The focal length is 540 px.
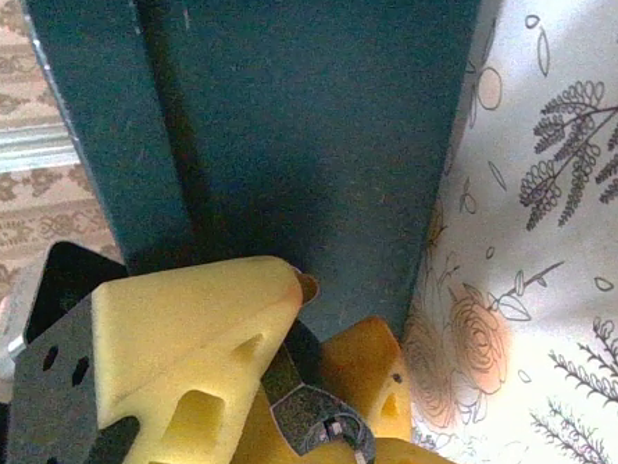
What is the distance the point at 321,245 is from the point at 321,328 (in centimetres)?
3.6

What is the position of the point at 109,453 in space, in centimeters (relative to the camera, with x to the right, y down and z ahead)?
(-3.0, 3.4, 8.3)

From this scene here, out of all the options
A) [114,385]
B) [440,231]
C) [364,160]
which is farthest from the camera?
[440,231]

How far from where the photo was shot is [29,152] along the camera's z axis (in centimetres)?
75.6

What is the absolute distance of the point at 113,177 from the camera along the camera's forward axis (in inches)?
4.03

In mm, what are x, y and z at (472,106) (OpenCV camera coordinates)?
(38, -29, 124)

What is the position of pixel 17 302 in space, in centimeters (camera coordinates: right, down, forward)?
(-8.9, 2.2, 17.2)

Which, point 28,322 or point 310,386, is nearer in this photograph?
point 310,386

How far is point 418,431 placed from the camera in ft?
0.627

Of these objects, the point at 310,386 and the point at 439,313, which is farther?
the point at 439,313

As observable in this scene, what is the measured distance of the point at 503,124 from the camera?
0.114 metres

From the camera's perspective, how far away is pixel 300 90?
0.102 meters

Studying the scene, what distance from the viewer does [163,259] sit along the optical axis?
116 millimetres

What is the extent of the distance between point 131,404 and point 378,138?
0.226 ft

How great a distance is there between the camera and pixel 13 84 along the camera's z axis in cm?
66.4

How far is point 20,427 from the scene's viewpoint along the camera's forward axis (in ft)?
0.349

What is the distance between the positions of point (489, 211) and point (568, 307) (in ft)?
0.101

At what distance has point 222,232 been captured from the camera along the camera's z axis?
11.8 centimetres

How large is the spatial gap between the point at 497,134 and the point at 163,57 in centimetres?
6.9

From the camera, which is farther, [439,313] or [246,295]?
[439,313]

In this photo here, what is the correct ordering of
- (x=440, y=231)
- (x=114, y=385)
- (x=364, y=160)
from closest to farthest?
(x=114, y=385), (x=364, y=160), (x=440, y=231)

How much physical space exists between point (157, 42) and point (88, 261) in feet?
0.357
